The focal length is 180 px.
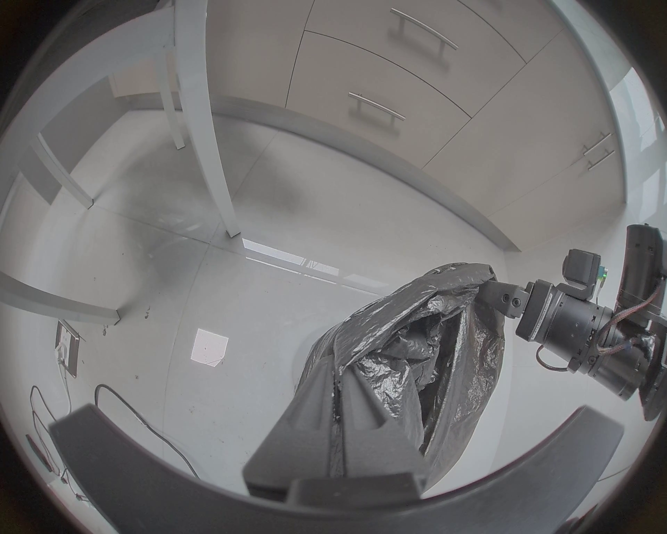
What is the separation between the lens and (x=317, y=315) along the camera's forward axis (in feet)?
1.223

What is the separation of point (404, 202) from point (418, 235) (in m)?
0.128

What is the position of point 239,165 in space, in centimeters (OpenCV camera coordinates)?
(-25.8, -28.0, 42.0)

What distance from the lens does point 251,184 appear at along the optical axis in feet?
1.361

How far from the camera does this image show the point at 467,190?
0.510m

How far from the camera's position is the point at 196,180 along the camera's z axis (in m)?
0.367

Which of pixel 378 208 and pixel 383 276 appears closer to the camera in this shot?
pixel 383 276

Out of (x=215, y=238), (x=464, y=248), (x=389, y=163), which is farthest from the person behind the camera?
(x=464, y=248)

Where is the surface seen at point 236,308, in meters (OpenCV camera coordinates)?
(-0.190, 0.080, 0.324)

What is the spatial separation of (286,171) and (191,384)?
554 millimetres

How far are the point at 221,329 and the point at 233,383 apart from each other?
0.353 feet

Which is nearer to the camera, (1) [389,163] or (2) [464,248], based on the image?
(1) [389,163]

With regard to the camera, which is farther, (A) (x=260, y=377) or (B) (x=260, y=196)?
(B) (x=260, y=196)

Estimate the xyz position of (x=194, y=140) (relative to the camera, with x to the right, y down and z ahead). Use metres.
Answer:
(-0.151, -0.138, 0.139)

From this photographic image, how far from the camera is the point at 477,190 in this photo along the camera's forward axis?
49.4 centimetres

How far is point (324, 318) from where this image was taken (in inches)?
14.81

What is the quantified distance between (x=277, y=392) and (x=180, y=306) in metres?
0.256

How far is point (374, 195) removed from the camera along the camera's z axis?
54.3 cm

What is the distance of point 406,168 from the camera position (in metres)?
0.556

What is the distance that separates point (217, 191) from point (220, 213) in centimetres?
5.4

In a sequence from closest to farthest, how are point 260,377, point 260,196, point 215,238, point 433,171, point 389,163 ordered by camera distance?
point 260,377 → point 215,238 → point 260,196 → point 433,171 → point 389,163

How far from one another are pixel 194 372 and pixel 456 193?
893mm

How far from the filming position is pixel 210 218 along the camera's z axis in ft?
1.167
